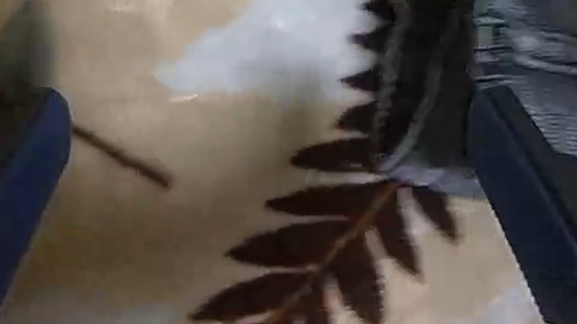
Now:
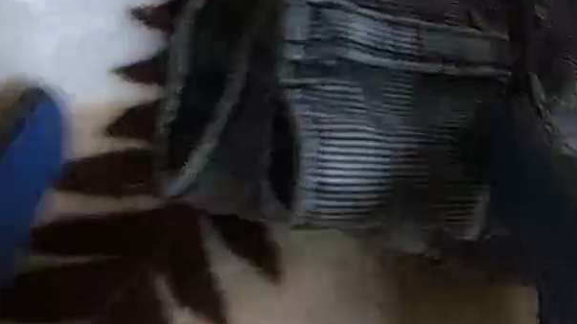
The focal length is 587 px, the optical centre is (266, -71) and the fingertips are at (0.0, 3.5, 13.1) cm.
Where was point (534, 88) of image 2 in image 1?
out of view
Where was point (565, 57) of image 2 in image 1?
out of view
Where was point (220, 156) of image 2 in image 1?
[422, 141]
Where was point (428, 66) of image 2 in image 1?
[573, 70]
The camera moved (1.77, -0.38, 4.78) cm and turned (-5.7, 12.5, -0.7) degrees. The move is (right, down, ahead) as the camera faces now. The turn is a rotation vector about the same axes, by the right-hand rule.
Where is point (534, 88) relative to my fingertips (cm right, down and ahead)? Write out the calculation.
Same point in image 1: out of view, so can't triangulate
Depth: about 14.3 cm
Right of the camera: about 7.3 cm
Down from the camera: about 4.3 cm
From the fingertips = (right, down, depth) - fingertips = (7.3, 4.3, 14.3) - (0.0, 3.5, 13.1) = (7.3, 0.8, 1.2) cm
Between the fingers? no
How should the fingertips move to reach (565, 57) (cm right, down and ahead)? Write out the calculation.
Same point in image 1: out of view, so can't triangulate
Depth: about 15.5 cm
Right of the camera: about 8.9 cm
Down from the camera: about 3.8 cm
From the fingertips = (right, down, depth) - fingertips = (8.9, 3.8, 15.5) - (0.0, 3.5, 13.1) = (8.9, 0.3, 2.4) cm
Between the fingers? no
